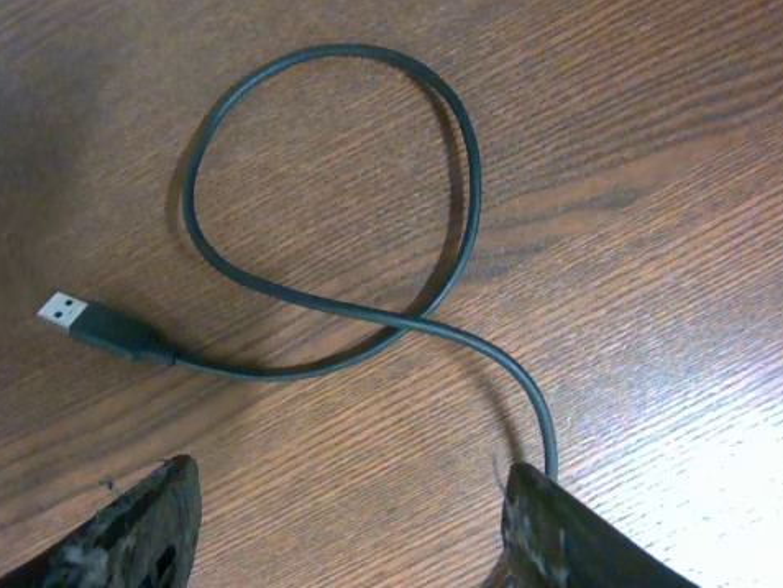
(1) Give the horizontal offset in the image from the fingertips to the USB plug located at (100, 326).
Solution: Left: 9.2 centimeters
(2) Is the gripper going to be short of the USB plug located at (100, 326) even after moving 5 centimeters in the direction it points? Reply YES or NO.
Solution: YES
